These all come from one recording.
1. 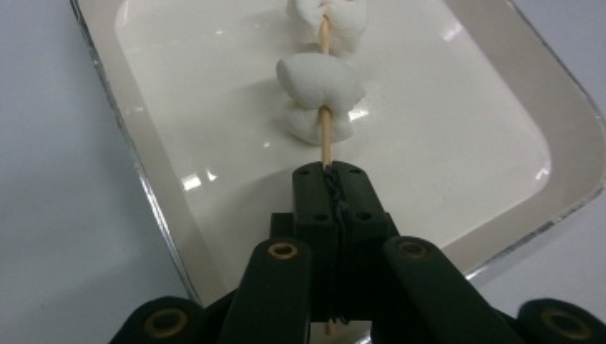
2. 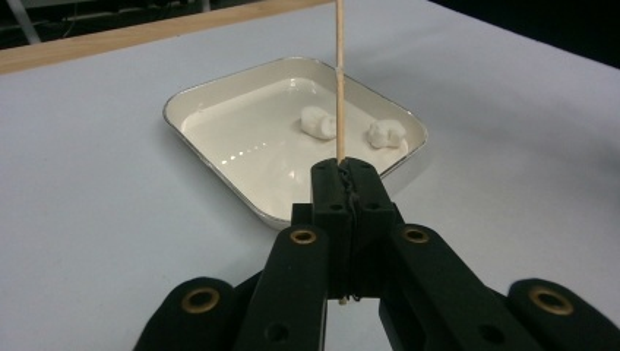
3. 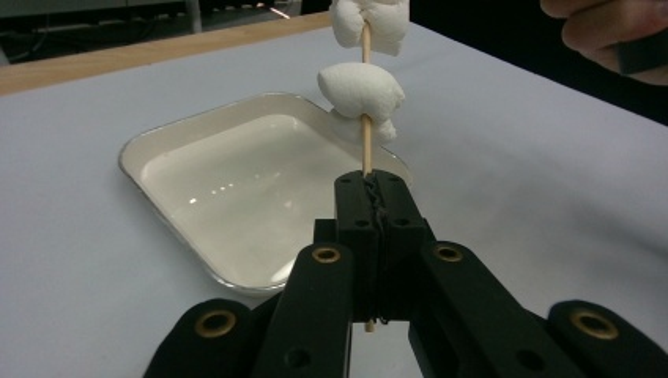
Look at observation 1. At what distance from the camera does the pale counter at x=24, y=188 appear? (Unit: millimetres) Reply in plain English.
About 103 millimetres from the camera.

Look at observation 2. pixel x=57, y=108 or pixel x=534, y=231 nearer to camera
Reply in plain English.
Pixel x=534, y=231, by the look of it.

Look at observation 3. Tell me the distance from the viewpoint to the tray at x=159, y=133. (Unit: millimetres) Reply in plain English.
Roughly 232 millimetres.

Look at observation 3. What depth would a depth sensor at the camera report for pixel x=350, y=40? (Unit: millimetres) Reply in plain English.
It's roughly 144 millimetres from the lens.

